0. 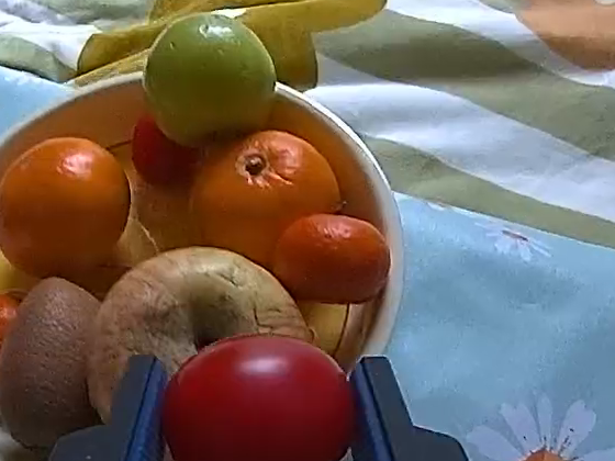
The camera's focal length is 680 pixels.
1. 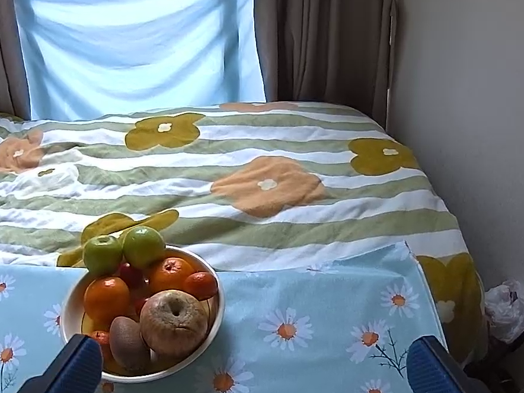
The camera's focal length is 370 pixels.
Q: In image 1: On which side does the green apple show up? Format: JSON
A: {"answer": "left"}
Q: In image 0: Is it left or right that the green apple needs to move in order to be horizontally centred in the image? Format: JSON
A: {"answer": "right"}
